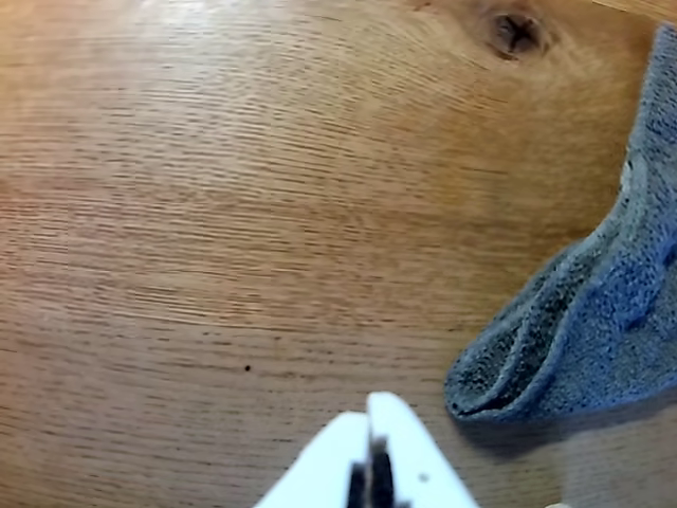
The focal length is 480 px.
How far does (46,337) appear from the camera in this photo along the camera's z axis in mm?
115

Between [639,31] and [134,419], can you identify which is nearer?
[134,419]

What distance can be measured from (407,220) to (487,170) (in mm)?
31

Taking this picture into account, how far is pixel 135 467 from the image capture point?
112 millimetres

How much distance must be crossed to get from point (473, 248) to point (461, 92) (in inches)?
1.95

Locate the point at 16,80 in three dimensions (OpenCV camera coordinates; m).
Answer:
(-0.106, -0.054, 0.127)

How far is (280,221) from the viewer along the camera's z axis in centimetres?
12.8

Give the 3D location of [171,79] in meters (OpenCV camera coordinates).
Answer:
(-0.047, -0.048, 0.132)

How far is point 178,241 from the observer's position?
0.12 m

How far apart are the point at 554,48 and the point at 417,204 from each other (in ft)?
0.29

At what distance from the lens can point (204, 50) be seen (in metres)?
0.14

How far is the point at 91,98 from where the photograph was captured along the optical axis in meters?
0.13

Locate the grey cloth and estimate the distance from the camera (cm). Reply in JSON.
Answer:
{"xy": [592, 319], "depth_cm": 12.8}

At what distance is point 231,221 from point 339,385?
5.2cm

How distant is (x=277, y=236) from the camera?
12.8 centimetres

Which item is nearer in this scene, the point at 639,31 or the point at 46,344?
the point at 46,344

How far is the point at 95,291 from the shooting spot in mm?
120
